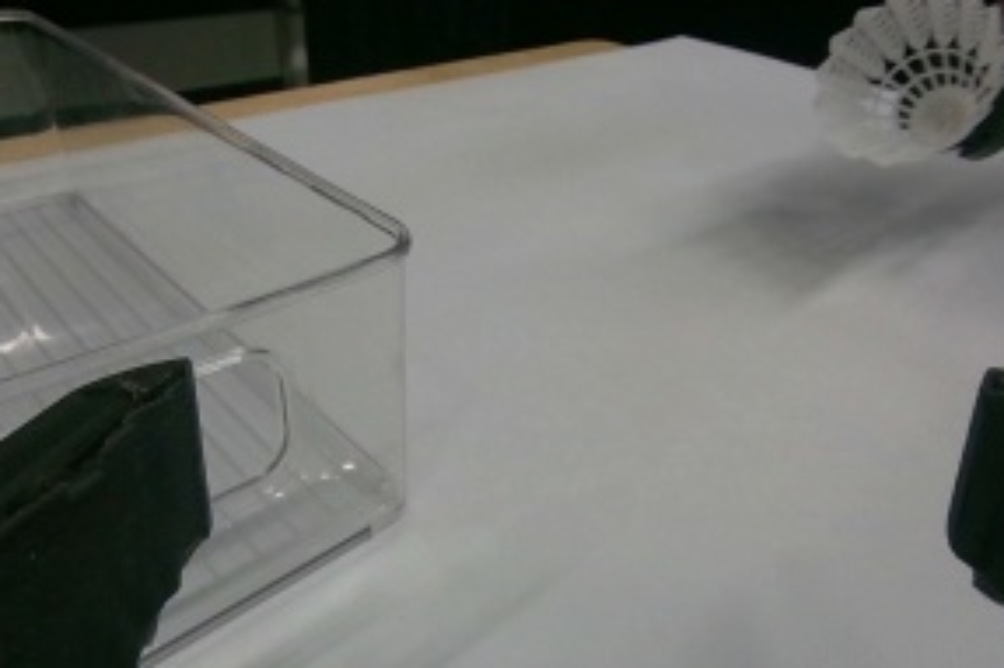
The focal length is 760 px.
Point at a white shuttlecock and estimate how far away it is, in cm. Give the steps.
Pixel: (911, 75)
Edges: (857, 16), (971, 130)
Apparent size = sqrt((971 - 857)**2 + (130 - 16)**2) = 161 px
Real size ~ 5.9 cm
Depth = focal length * real size / apparent size = 760 * 5.9 / 161 = 27.9 cm
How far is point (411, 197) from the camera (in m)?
0.36
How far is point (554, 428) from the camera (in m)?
0.23
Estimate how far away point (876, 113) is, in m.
0.28
